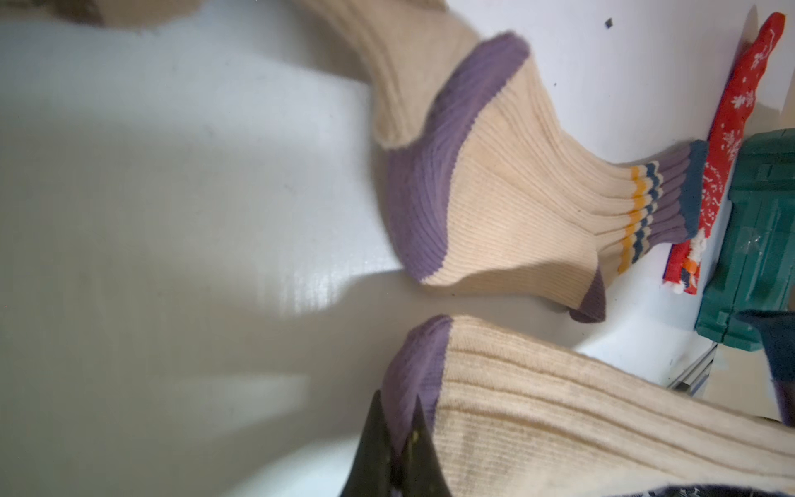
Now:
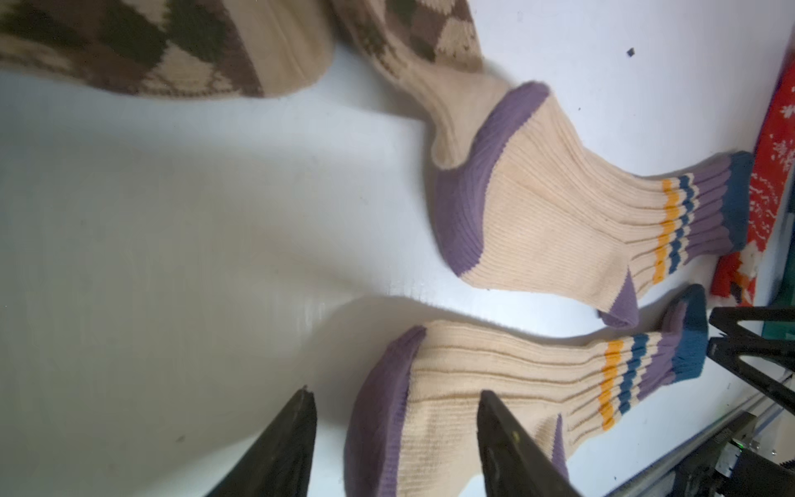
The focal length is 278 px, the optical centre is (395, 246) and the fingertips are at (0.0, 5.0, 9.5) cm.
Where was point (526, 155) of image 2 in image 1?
[497, 134]
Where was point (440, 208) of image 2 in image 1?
[392, 200]
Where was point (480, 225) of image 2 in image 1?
[444, 221]
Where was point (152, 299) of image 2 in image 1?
out of view
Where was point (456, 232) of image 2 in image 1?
[414, 232]
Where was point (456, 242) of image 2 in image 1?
[414, 243]
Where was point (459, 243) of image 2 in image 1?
[417, 244]
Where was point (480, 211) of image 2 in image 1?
[443, 204]
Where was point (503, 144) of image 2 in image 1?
[471, 119]
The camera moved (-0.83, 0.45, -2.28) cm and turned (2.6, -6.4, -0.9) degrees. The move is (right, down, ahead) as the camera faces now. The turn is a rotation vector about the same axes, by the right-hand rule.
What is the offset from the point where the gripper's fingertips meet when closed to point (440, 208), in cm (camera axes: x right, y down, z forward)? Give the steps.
Match in image 1: (392, 200)
Lens distortion: small
Corrected for the turn = (392, 200) rotated by (-2.6, 6.4, 0.9) degrees = (424, 213)
Disparity in x = 424 - 440 = -16 px
Pixels from centre = 424 - 395 = 29 px
Depth = (focal length × move right - pixels from centre × move ahead) / disparity = (278 × (-0.83) - 29 × (-2.28)) / (-16) = (-230.74 - (-66.12)) / (-16) = -164.62 / (-16) = 10.3 cm
Right of the camera = (x - centre x) × depth / focal length = (440 - 395) × 10.3 / 278 = 1.7 cm
Down from the camera = (y - centre y) × depth / focal length = (208 - 246) × 10.3 / 278 = -1.4 cm
From the fingertips = (right, down, depth) - fingertips = (1.7, -1.4, 10.3) - (0.0, 5.0, 9.5) = (1.7, -6.4, 0.8) cm
Between the fingers? no
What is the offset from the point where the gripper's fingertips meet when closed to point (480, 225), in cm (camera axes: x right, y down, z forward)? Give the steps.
Match in image 1: (444, 221)
Lens distortion: small
Corrected for the turn = (444, 221) rotated by (-2.6, 6.4, 0.9) degrees = (477, 234)
Disparity in y = 234 - 225 = 9 px, too small to triangulate
Estimated depth ≈ 11.4 cm
Right of the camera = (x - centre x) × depth / focal length = (480 - 395) × 11.4 / 278 = 3.5 cm
Down from the camera = (y - centre y) × depth / focal length = (225 - 246) × 11.4 / 278 = -0.9 cm
From the fingertips = (right, down, depth) - fingertips = (3.5, -0.9, 11.4) - (0.0, 5.0, 9.5) = (3.5, -5.9, 1.9) cm
Between the fingers? no
